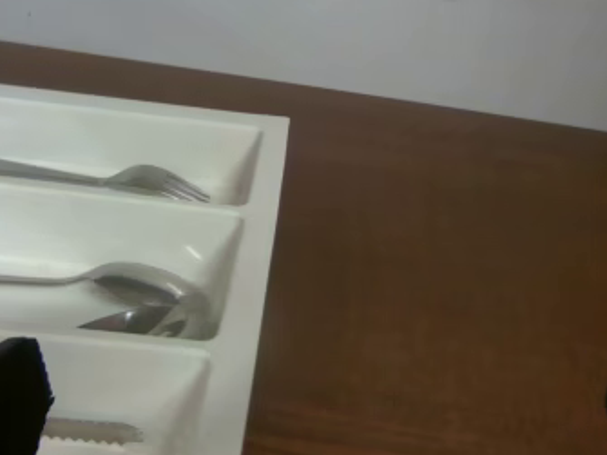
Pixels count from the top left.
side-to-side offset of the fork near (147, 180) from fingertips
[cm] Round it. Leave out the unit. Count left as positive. 13
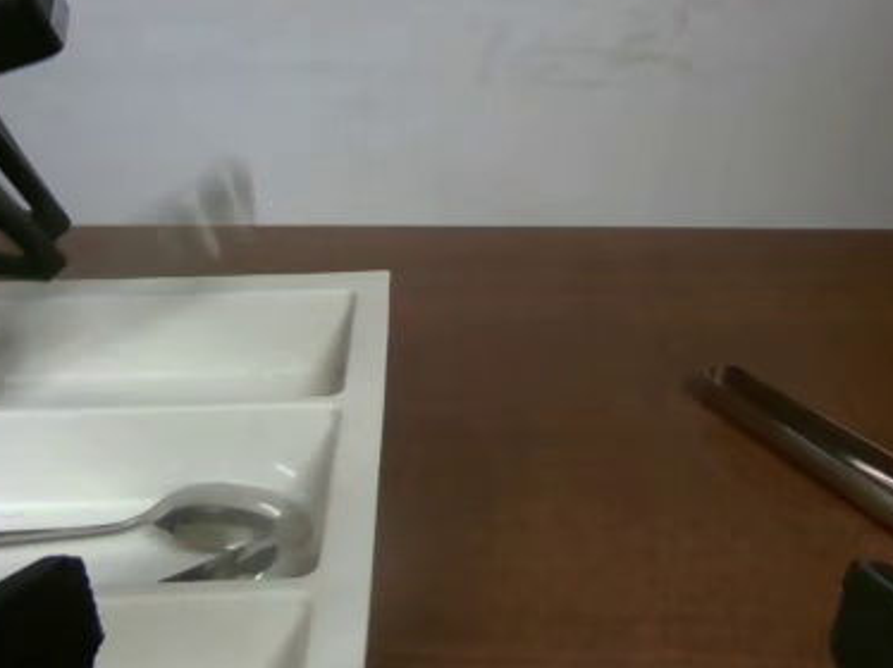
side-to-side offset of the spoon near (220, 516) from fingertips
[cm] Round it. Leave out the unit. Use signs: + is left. 10
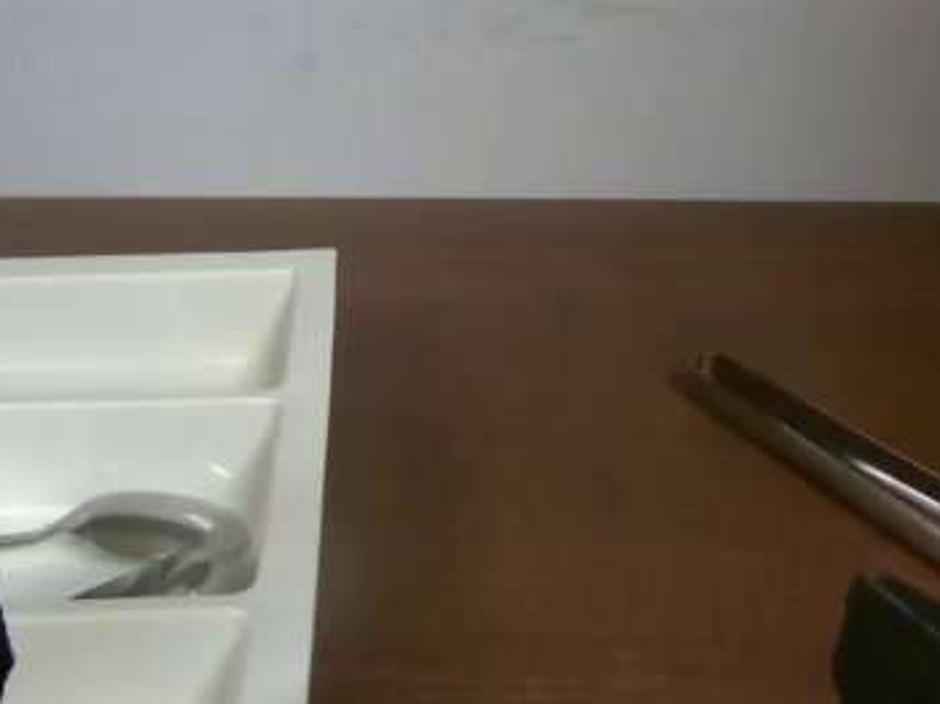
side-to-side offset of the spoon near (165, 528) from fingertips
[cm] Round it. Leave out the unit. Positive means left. 9
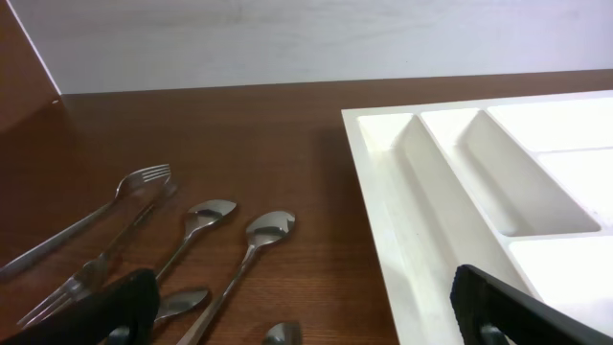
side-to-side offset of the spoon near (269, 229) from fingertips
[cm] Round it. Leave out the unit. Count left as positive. 4
